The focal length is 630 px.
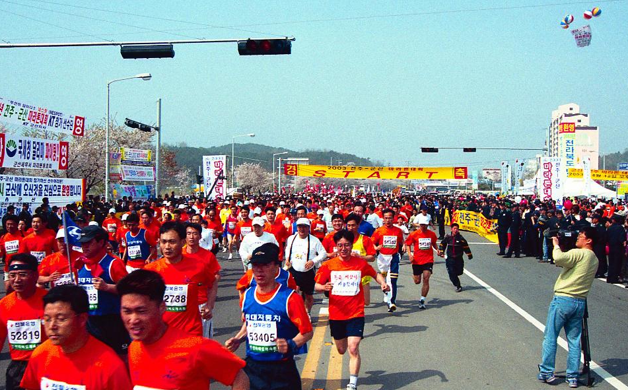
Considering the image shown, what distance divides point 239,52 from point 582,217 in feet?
39.4

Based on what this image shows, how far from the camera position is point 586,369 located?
6.81 m

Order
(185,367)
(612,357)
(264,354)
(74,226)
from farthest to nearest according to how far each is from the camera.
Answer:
(612,357), (74,226), (264,354), (185,367)

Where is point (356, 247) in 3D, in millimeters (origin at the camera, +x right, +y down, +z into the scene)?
(688, 842, 9974)

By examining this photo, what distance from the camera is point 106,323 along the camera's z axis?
251 inches

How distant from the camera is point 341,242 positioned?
276 inches

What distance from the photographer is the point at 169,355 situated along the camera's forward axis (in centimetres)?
317

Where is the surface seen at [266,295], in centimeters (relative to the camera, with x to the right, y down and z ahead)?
(-35, 75, 470)

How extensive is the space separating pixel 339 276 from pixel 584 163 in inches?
1548

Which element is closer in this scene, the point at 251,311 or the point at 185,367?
the point at 185,367

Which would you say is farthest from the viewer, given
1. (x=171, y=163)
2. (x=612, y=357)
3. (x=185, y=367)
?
(x=171, y=163)

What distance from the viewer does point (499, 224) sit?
75.4 ft

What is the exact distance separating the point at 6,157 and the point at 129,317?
2236 cm

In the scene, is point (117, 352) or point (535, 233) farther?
point (535, 233)

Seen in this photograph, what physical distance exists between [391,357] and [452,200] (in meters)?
46.3

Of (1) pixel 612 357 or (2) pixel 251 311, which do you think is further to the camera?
(1) pixel 612 357

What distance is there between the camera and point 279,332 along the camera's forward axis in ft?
15.1

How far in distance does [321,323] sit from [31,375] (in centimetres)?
704

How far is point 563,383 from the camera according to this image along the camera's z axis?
6.81m

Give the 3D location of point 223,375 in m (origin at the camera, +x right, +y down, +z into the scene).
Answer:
(-0.46, 0.93, 3.24)

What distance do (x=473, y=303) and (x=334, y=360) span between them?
16.8 feet

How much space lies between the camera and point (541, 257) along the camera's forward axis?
21.3 meters

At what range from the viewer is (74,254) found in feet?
20.8
